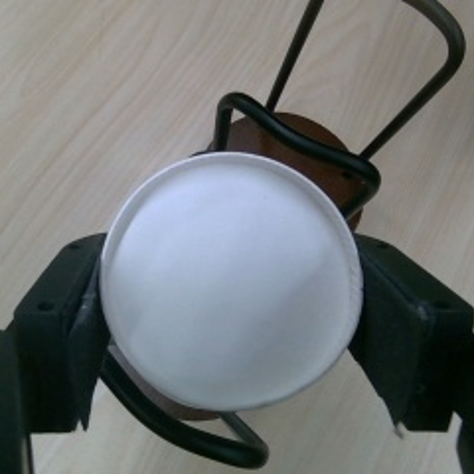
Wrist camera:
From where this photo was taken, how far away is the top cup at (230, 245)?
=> about 8.4 centimeters
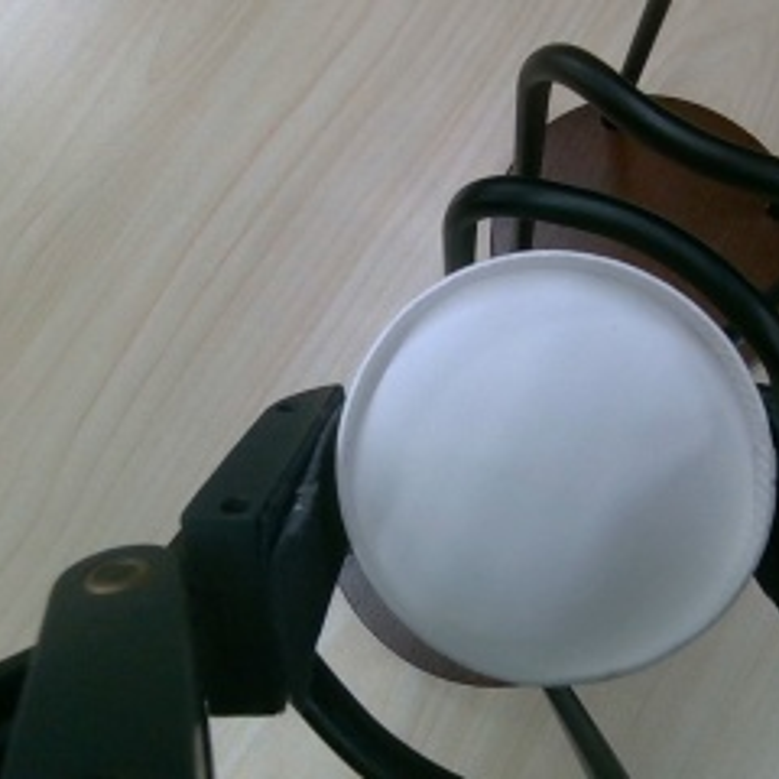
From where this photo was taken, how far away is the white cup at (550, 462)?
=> about 8.2 centimeters
